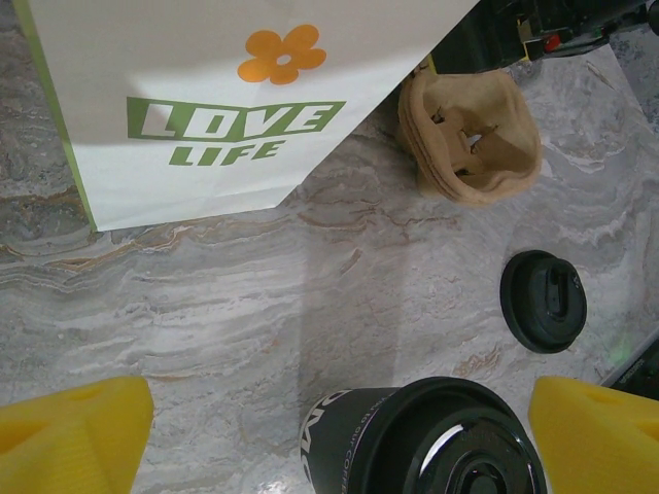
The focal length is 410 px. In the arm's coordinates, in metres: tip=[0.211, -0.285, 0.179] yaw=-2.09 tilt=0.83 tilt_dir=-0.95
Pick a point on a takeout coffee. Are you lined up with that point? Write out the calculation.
Takeout coffee: pixel (432, 444)
Where the gripper would land if lowered vertically: (224, 380)
Offset right in the image: about 0.055 m
Offset up in the image: about -0.019 m
Image right, in the arm's axes = (cos(yaw), sin(yaw)) = (cos(-2.09), sin(-2.09)) = (-0.496, -0.868)
Image up, in the arm's axes = (-sin(yaw), cos(yaw)) = (0.868, -0.496)
Move = offset right * image right + offset up * image up = 0.055 * (-0.496, -0.868) + (-0.019) * (0.868, -0.496) = (-0.044, -0.038) m
Goal = tip + move = (0.211, -0.285) + (-0.044, -0.038) = (0.167, -0.323) m
Length of the move = sqrt((-0.044)^2 + (-0.038)^2) = 0.058 m
Lined up (within 0.02 m)? 0.058 >= 0.02, so no
